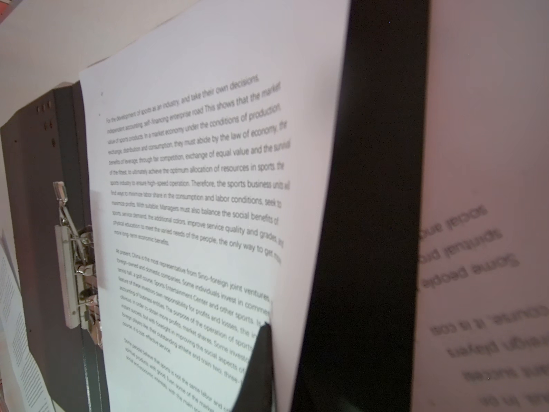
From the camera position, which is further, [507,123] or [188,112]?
[188,112]

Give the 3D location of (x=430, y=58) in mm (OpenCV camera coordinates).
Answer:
(43, -38, 64)

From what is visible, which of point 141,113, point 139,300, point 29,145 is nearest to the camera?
point 141,113

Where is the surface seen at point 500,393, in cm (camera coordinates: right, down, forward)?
(6.1, 4.7, 6.3)

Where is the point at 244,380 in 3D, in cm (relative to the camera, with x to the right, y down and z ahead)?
(-0.9, 4.7, 6.6)

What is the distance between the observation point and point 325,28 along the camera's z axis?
78mm

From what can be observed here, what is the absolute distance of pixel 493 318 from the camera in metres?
0.06

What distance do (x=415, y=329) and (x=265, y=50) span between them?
10.6 cm

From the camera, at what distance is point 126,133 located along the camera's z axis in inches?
5.88

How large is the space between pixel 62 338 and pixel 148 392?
0.16 m

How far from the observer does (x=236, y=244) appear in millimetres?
110

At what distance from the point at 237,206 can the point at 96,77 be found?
0.481ft

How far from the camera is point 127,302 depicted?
0.554 ft

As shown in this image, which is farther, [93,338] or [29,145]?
[29,145]

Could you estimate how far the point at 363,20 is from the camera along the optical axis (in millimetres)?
72

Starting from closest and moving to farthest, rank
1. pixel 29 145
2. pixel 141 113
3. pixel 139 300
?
pixel 141 113
pixel 139 300
pixel 29 145

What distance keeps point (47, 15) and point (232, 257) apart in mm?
262

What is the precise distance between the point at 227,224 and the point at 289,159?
0.04 metres

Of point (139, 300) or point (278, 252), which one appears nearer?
point (278, 252)

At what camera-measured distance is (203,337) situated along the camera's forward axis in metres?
0.13

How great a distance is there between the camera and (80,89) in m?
0.17

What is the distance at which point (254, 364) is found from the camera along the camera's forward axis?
71 millimetres

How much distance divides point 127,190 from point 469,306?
18.2 centimetres
